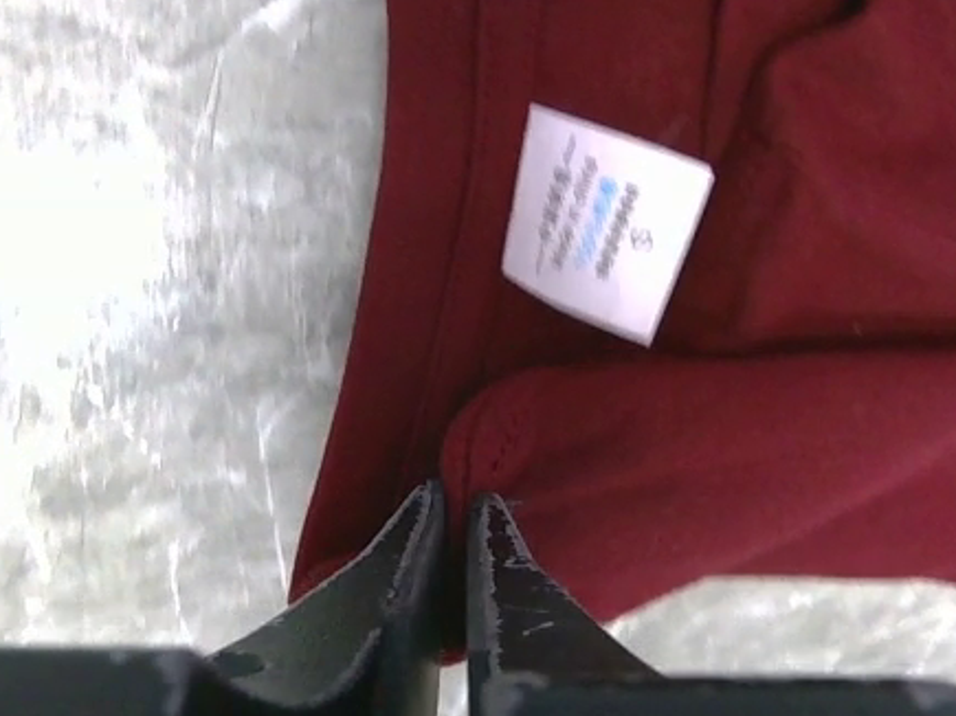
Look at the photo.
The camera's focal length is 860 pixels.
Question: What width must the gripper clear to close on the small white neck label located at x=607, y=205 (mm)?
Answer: 31 mm

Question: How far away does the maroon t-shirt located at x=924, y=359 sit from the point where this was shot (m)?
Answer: 0.176 m

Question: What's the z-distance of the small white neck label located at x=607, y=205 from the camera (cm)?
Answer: 14.1 cm

